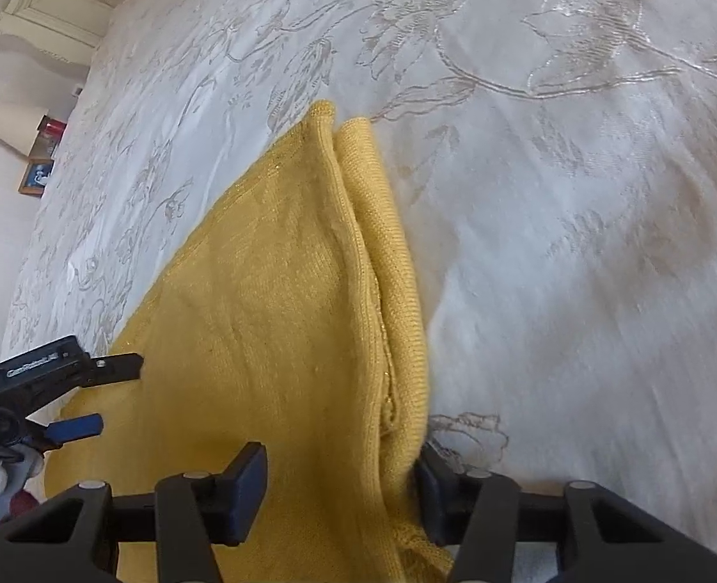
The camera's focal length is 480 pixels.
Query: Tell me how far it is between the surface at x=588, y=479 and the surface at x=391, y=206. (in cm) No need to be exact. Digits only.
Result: 10
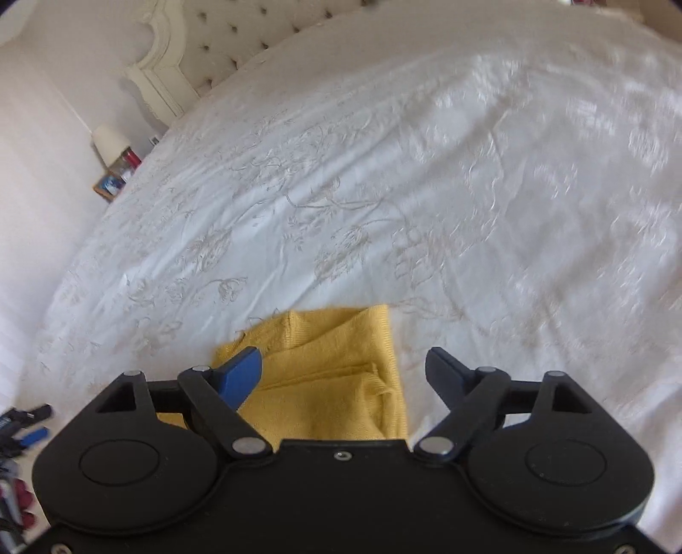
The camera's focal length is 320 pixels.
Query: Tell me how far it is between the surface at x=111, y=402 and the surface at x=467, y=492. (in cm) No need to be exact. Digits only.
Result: 9
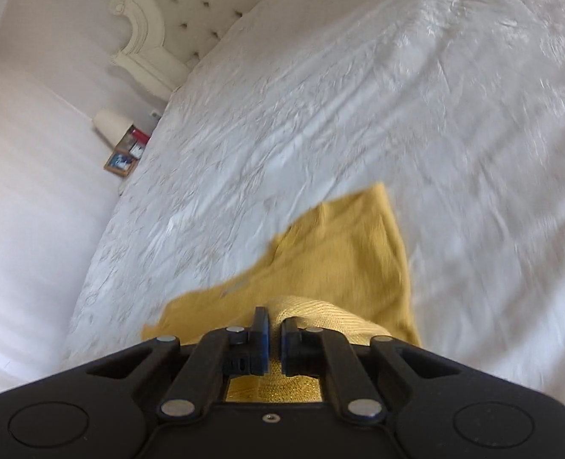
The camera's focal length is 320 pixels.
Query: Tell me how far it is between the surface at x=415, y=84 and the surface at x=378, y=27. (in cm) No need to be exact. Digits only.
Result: 28
